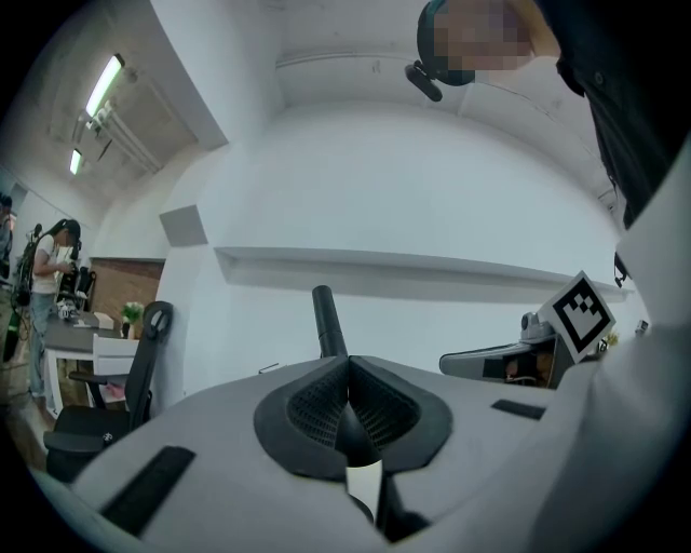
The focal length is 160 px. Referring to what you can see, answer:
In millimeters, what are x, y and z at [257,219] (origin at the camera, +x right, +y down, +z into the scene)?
(-436, -270, 704)

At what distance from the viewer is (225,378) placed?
64.1 cm

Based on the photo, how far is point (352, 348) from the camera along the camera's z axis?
0.672 metres

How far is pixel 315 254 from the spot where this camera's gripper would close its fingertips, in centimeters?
62.4

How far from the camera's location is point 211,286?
2.236 ft

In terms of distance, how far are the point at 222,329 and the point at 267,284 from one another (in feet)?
1.166

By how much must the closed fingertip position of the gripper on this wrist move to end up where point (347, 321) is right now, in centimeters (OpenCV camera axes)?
(-1.2, 14.9, 59.7)

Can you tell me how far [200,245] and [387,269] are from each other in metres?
0.956

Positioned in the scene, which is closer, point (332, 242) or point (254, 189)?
point (332, 242)

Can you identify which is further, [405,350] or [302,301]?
[302,301]

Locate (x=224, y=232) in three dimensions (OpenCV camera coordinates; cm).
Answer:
(-63.2, -22.0, 70.1)

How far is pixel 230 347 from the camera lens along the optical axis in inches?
27.15

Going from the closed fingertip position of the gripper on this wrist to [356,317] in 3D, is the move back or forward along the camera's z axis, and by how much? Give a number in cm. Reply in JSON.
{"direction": "forward", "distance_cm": 60.1}

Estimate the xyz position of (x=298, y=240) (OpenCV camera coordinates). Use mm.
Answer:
(-207, -148, 655)

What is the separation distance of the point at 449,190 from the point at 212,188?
3.920 ft

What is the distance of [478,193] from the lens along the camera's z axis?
69.3cm

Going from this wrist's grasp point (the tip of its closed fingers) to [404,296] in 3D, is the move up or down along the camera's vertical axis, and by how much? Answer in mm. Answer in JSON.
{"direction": "down", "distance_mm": 42}

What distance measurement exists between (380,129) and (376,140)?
18.0 cm

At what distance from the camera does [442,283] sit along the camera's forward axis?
732 millimetres

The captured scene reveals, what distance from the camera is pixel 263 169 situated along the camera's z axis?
81.4 centimetres

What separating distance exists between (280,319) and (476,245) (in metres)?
0.960

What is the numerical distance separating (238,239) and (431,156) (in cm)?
115.8

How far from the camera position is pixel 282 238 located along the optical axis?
2.177 ft

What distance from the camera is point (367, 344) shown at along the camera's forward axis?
2.212 feet
